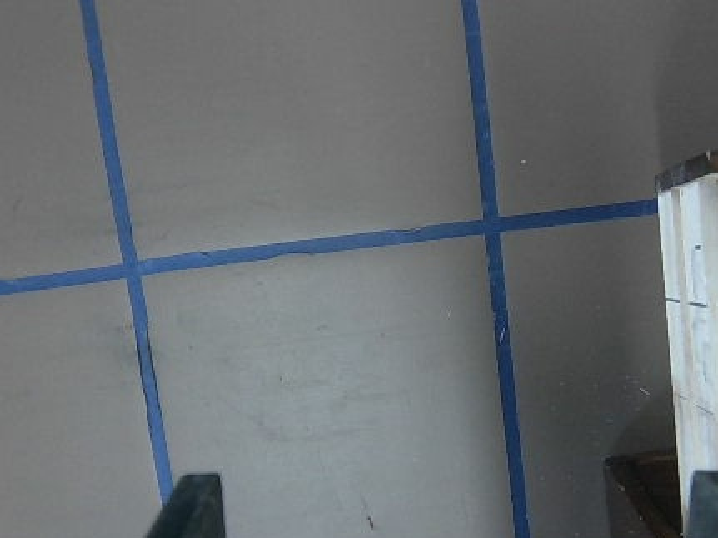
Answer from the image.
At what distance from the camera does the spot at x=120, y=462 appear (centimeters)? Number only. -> 53.7
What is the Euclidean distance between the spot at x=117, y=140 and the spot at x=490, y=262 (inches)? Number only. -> 10.0
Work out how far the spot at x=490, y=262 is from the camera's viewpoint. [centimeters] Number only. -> 50.2
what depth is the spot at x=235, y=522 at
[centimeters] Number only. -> 53.5
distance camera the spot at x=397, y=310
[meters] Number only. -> 0.510
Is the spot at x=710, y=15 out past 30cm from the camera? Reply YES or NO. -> YES
